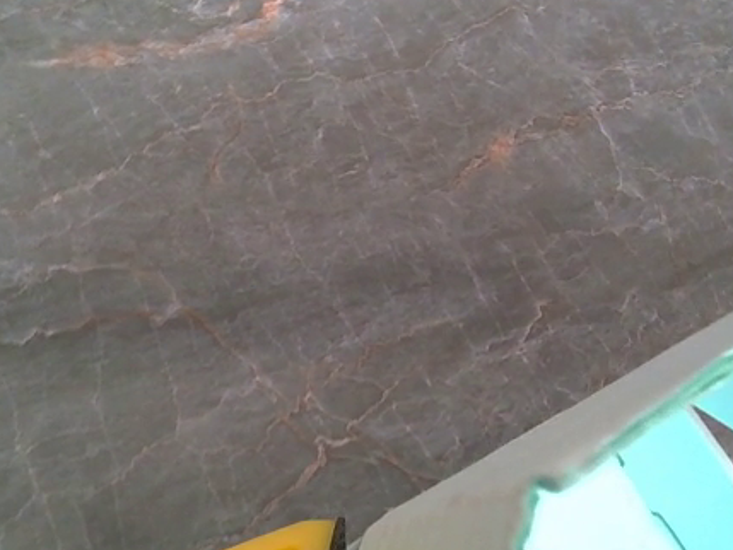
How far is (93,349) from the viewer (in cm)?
20.8

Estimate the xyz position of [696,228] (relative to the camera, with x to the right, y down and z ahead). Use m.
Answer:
(0.155, -0.022, 0.316)

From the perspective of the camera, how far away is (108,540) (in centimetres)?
18.9

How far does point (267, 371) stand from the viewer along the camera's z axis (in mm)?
223

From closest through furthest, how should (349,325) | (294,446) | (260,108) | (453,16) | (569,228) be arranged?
(294,446) < (349,325) < (260,108) < (569,228) < (453,16)

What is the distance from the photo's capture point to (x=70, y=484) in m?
0.191

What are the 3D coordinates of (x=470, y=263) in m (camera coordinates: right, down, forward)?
(0.041, -0.004, 0.266)

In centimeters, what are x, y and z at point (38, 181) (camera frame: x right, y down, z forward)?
(-10.9, -3.1, 22.3)

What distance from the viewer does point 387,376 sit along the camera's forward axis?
23.6 cm

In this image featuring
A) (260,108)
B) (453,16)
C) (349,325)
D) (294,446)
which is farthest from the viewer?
(453,16)

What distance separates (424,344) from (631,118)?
171 millimetres

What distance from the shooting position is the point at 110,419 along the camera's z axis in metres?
0.202

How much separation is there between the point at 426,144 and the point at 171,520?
0.174 meters

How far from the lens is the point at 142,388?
208 millimetres

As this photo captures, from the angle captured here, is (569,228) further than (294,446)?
Yes

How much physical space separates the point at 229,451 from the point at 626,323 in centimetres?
17.1

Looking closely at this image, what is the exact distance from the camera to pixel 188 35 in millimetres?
265

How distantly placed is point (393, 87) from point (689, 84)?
0.566ft

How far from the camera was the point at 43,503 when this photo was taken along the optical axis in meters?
0.187

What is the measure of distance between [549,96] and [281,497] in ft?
0.719

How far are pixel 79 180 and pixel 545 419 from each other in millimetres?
187

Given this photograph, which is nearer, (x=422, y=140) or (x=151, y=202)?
(x=151, y=202)

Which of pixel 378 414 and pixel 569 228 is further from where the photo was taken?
pixel 569 228
